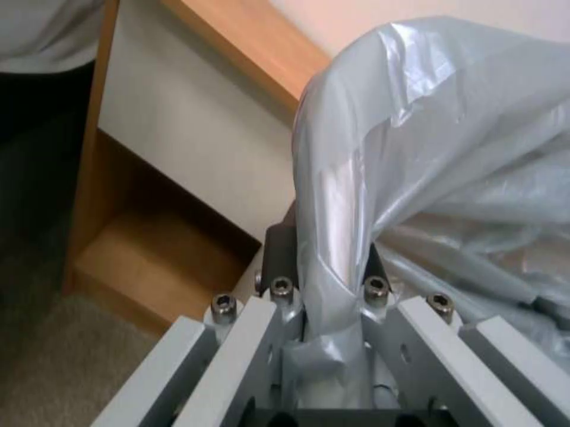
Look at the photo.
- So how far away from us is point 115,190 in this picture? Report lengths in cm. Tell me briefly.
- In camera coordinates, point 115,190 has a depth of 51.0 cm.
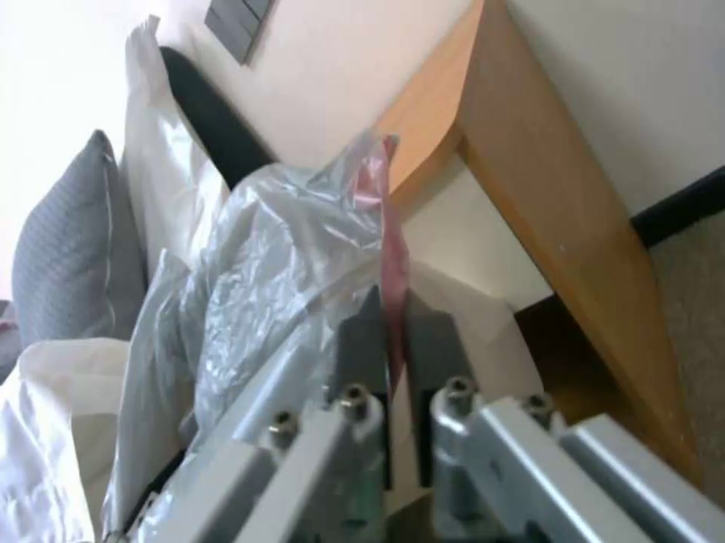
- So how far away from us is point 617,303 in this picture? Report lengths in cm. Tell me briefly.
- In camera coordinates, point 617,303 has a depth of 43.7 cm.
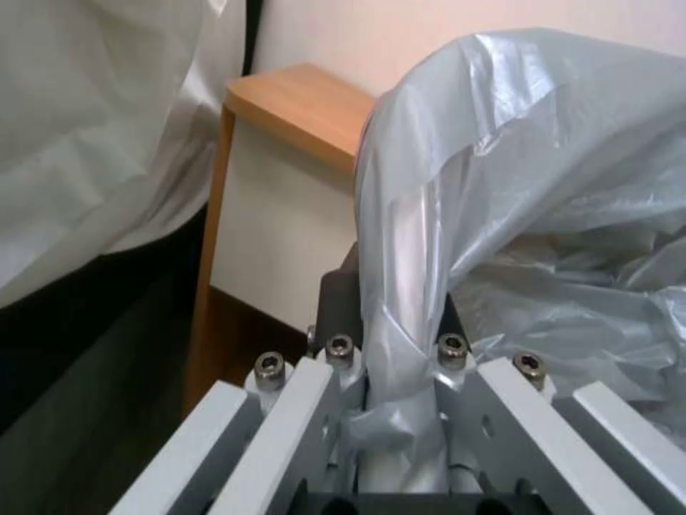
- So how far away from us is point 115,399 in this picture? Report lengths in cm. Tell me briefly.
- In camera coordinates, point 115,399 has a depth of 54.3 cm.
